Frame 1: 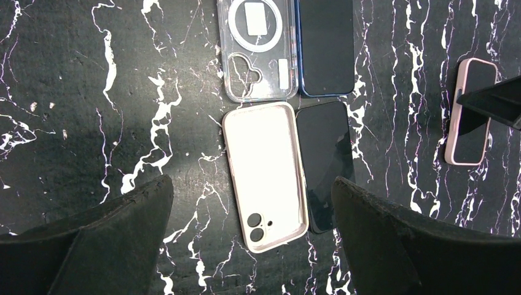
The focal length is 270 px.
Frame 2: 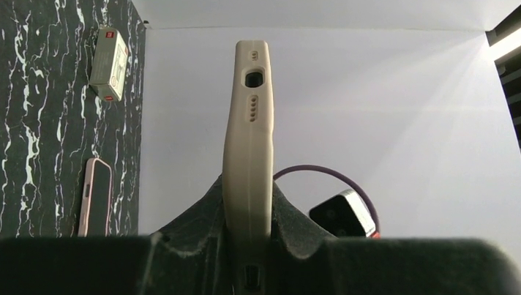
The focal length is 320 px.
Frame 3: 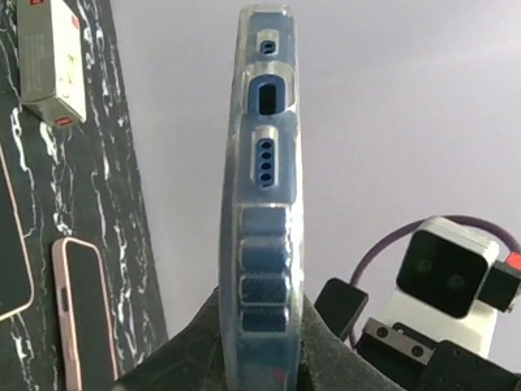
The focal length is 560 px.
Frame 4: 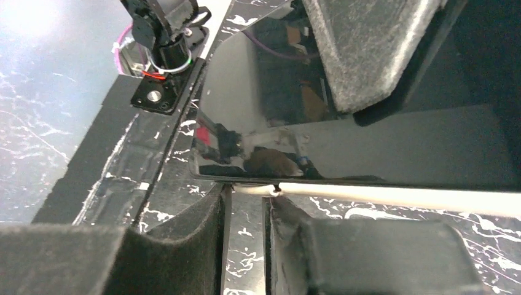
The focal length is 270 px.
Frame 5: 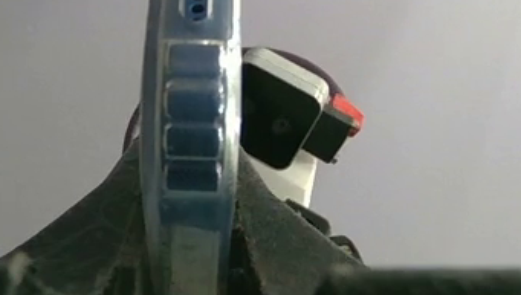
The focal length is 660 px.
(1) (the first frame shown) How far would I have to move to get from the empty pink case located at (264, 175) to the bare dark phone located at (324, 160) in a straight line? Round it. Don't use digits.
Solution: Three inches
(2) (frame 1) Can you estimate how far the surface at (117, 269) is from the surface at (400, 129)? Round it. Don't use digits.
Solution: Fourteen inches
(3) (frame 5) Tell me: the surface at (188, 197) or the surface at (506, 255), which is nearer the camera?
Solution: The surface at (188, 197)
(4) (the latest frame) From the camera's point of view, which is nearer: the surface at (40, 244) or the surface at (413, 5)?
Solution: The surface at (40, 244)
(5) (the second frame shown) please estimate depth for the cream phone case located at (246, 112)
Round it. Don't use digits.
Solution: Four inches
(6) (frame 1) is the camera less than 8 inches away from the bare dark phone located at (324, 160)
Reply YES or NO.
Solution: NO
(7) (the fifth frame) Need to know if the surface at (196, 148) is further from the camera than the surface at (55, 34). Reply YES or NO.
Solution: NO
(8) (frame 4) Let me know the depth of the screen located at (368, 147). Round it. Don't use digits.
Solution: Two inches
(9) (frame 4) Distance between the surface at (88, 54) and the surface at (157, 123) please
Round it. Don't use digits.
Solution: Eight inches
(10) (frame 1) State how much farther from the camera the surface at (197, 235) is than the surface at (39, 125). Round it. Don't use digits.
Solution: Two inches
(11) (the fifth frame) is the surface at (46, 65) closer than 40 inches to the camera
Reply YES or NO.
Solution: YES
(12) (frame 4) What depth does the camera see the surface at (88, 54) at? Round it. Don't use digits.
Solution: Eighteen inches
